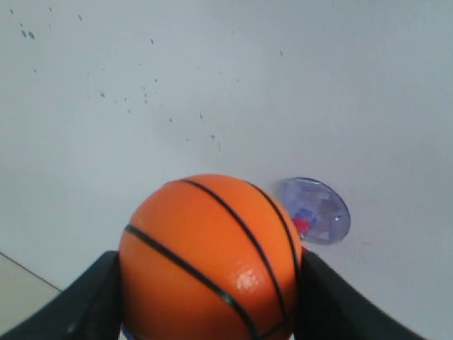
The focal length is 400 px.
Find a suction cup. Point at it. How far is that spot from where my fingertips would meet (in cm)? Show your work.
Where the fingertips would meet: at (208, 280), depth ~ 12.0 cm
Suction cup: at (314, 209), depth ~ 21.9 cm
Ahead = object depth - fingertip depth = 21.9 - 12.0 = 9.9 cm
Right of the fingertips ~ 5.7 cm
Down from the fingertips ~ -1.2 cm
Straight-line distance = sqrt(ahead**2 + right**2 + down**2) = sqrt(9.9**2 + 5.7**2 + (-1.2)**2) = 11.5 cm
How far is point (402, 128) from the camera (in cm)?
17.4
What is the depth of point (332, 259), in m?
0.231
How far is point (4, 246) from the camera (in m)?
0.577
